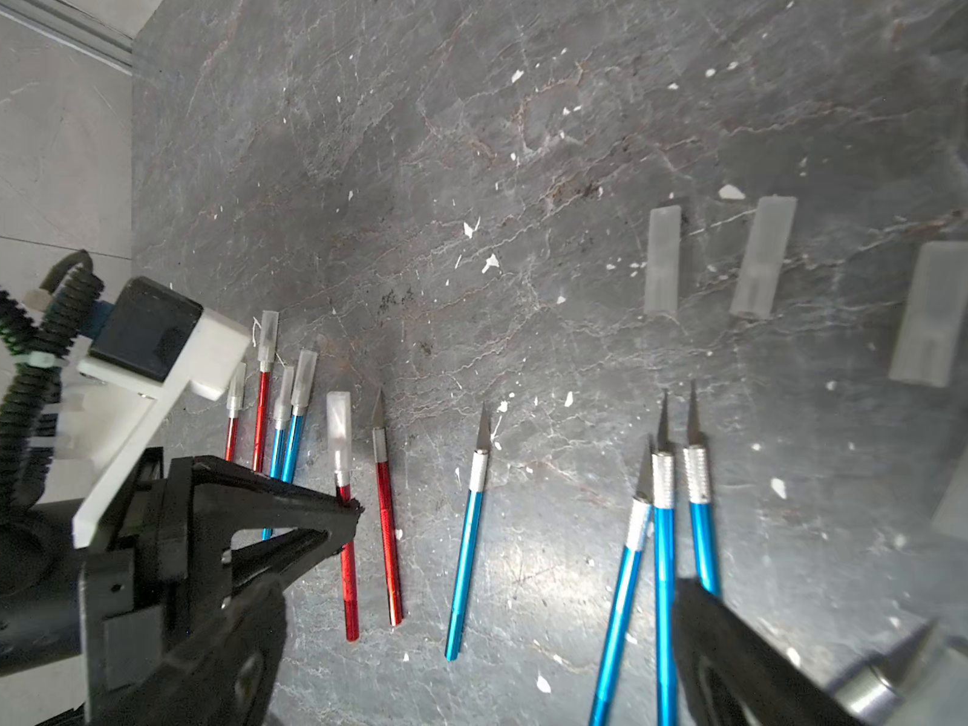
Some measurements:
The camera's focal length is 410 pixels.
How far to the left or right of where the gripper is pointing is the uncapped red knife near (388, 535)? Measure in centimetres.
Answer:
6.2 to the left
What's the distance to the uncapped red knife near (388, 535) from the camera position? Measure in centimetres. Leave out the unit.
Answer:
25.9
